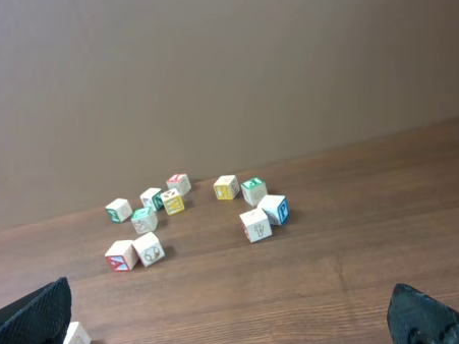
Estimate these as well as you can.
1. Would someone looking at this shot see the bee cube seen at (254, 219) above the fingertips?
yes
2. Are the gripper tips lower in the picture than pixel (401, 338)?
no
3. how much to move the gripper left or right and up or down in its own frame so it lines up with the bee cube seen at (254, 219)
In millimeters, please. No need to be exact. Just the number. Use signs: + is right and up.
[30, -153]
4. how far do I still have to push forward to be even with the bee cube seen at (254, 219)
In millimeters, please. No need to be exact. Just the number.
293
